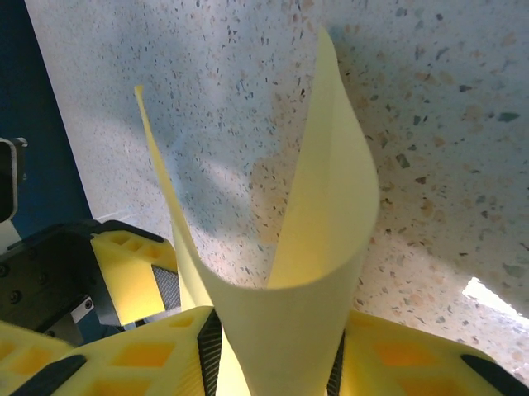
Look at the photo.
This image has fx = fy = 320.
> Tell me the up/down offset of the sheet seen at (323, 215) relative to the end effector's line of sight in the wrist image. Measure in m.
Up: 0.011 metres
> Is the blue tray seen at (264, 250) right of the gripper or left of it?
I don't see a blue tray.
